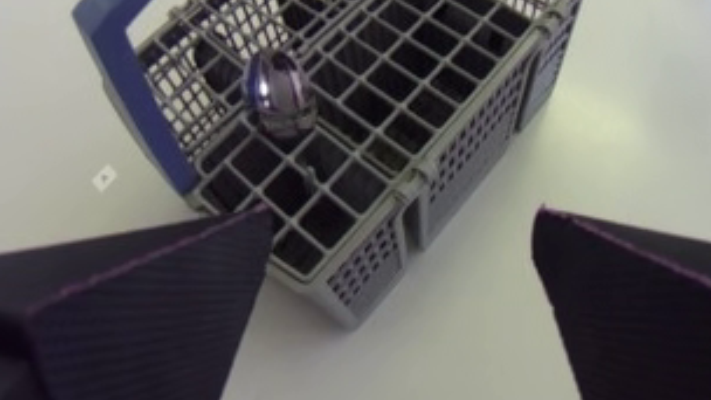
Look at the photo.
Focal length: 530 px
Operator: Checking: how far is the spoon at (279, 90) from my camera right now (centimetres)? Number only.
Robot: 20.0
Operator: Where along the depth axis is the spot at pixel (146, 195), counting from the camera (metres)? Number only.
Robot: 0.344
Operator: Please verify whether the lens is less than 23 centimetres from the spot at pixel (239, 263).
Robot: Yes.
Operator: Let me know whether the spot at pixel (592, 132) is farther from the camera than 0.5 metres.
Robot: No.
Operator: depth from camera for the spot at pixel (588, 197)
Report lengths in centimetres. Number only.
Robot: 30.5
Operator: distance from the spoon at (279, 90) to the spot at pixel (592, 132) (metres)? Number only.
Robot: 0.221
